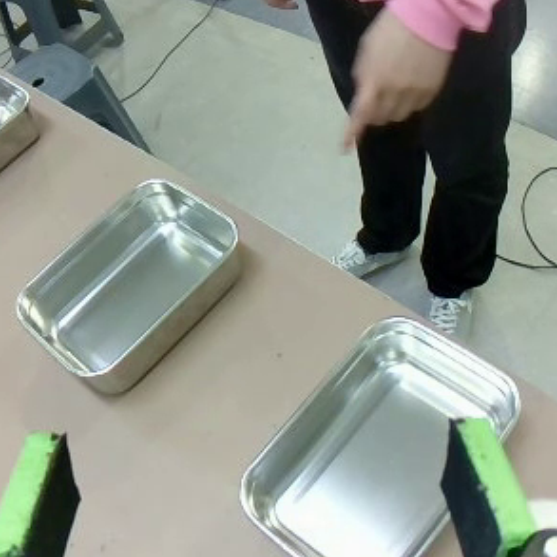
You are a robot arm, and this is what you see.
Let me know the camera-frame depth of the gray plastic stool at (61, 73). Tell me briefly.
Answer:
Roughly 1.670 metres from the viewpoint.
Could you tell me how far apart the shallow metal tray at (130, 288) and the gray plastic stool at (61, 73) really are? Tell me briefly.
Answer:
Roughly 1.199 metres in a straight line.
